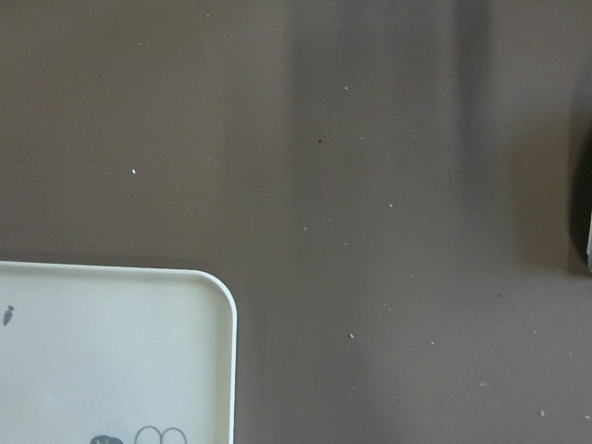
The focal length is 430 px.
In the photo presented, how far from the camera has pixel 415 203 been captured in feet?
1.018

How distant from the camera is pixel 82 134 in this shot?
348mm

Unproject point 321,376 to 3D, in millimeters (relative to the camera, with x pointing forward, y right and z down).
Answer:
(315, 18, 114)

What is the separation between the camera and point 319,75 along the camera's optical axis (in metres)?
0.323

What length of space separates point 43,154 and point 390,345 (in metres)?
0.315

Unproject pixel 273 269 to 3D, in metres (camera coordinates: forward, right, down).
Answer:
(0.322, -0.018, 0.037)

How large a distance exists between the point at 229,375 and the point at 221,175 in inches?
5.93

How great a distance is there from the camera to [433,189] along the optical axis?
309 millimetres

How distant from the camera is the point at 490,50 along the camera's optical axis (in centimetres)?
30.7

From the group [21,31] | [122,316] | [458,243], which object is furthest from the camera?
[21,31]

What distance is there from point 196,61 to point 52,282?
211mm

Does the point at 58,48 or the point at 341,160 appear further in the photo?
the point at 58,48

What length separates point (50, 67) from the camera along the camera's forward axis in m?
0.354

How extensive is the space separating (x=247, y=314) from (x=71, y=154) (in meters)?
0.194

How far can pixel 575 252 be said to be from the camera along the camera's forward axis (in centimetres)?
29.4

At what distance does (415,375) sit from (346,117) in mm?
194

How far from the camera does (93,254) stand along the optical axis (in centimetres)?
34.3

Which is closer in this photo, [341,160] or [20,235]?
[341,160]

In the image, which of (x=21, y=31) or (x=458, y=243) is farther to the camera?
(x=21, y=31)

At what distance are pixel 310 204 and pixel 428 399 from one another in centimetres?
16.3

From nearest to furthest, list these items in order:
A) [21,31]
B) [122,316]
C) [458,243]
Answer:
[458,243] < [122,316] < [21,31]

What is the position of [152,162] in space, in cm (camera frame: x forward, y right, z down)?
(33.9, -11.5, -4.6)

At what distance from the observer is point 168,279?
330 mm
